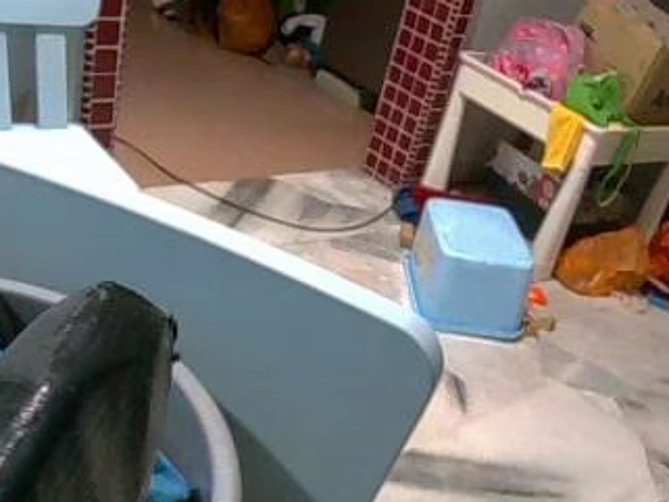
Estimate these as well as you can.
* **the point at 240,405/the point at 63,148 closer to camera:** the point at 240,405
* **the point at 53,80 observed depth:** 146.6 centimeters
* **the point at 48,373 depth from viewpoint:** 7.3 centimeters
